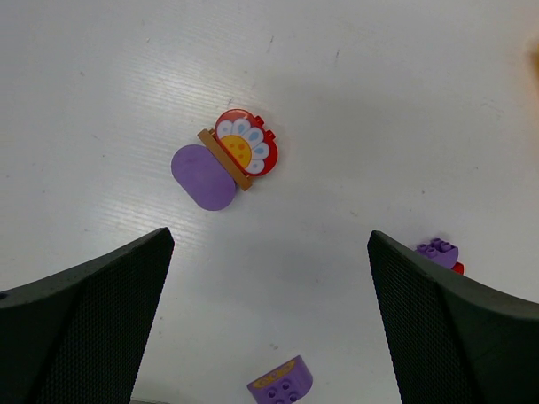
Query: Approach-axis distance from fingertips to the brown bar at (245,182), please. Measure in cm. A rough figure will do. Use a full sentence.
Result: In the gripper's forward direction, the gap from the tips to the brown bar at (245,182) measures 12 centimetres.
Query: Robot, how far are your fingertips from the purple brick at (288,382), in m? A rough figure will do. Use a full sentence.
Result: The Euclidean distance from the gripper fingertips to the purple brick at (288,382) is 0.26 metres.
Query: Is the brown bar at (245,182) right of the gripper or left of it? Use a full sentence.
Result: For alignment with the brown bar at (245,182), the direction of travel is left.
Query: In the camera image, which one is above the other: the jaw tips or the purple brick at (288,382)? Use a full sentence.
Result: In the camera image, the jaw tips are above the purple brick at (288,382).
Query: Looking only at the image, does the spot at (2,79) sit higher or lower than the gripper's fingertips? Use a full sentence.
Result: In the image, the spot at (2,79) appears higher than the gripper's fingertips.
